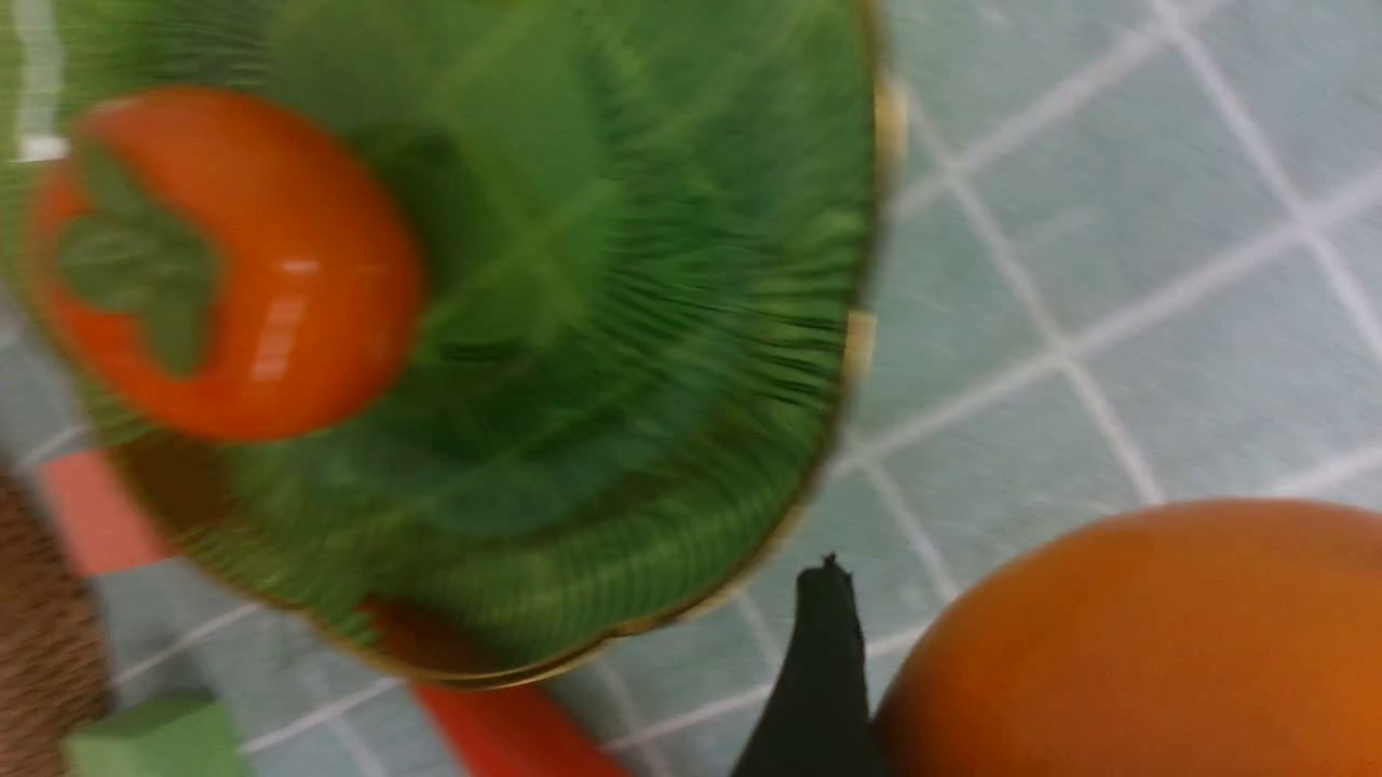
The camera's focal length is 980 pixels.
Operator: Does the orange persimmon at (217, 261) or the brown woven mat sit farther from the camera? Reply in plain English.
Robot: My answer is the brown woven mat.
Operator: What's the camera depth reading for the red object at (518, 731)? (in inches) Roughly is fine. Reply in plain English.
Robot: The red object at (518, 731) sits about 10 in away.
